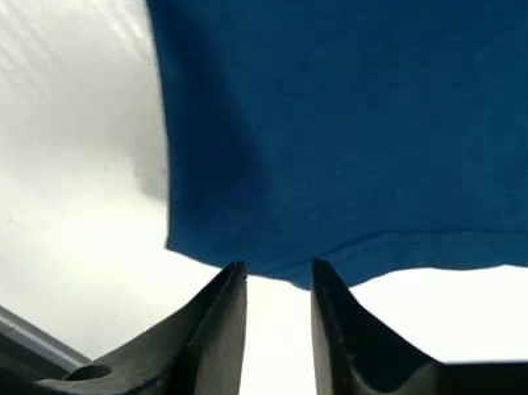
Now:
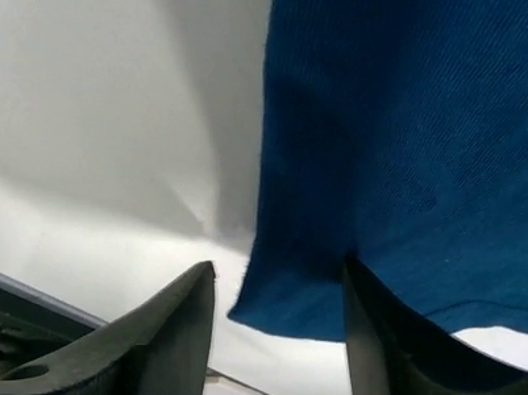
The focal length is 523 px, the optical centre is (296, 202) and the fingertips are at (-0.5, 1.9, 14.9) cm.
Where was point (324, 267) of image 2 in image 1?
[238, 190]
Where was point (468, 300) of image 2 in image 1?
[378, 231]
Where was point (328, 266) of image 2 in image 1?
[241, 188]
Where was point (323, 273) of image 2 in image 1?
[239, 199]
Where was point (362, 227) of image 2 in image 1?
[254, 134]
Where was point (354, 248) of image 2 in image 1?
[256, 159]
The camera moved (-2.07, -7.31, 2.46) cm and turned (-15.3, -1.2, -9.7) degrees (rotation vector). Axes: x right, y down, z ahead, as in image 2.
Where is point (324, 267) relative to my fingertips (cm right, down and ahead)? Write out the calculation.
Same point in image 1: (238, 190)
Lens distortion: small
Without the rotation = (238, 190) rotated by (15.3, 1.2, 9.7) degrees = (262, 37)
Disparity in y = 37 − 267 = -230 px
Pixels from centre = 37 − 202 = -165 px
Depth = (focal length × move down − pixels from centre × move ahead) / disparity = (523 × (-7.31) − (-165) × 2.46) / (-230) = (-3823.13 − (-405.9)) / (-230) = -3417.23 / (-230) = 14.9 cm
Right of the camera = (x − centre x) × depth / focal length = (324 − 296) × 14.9 / 523 = 0.8 cm
Down from the camera = (y − centre y) × depth / focal length = (267 − 202) × 14.9 / 523 = 1.9 cm
Offset = (right, down, depth) − fingertips = (0.8, 1.9, 14.9) − (-0.5, 1.9, 14.9) = (1.3, 0.0, 0.0) cm
Between the fingers? yes
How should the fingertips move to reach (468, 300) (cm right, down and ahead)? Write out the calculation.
Same point in image 1: (378, 231)
Lens distortion: small
Without the rotation = (378, 231) rotated by (15.3, 1.2, 9.7) degrees = (397, 105)
Disparity in y = 105 − 300 = -195 px
Pixels from centre = 105 − 202 = -97 px
Depth = (focal length × move down − pixels from centre × move ahead) / disparity = (523 × (-7.31) − (-97) × 2.46) / (-195) = (-3823.13 − (-238.62)) / (-195) = -3584.51 / (-195) = 18.4 cm
Right of the camera = (x − centre x) × depth / focal length = (468 − 296) × 18.4 / 523 = 6.1 cm
Down from the camera = (y − centre y) × depth / focal length = (300 − 202) × 18.4 / 523 = 3.4 cm
Offset = (right, down, depth) − fingertips = (6.1, 3.4, 18.4) − (-0.5, 1.9, 14.9) = (6.6, 1.5, 3.5) cm
Between the fingers? no
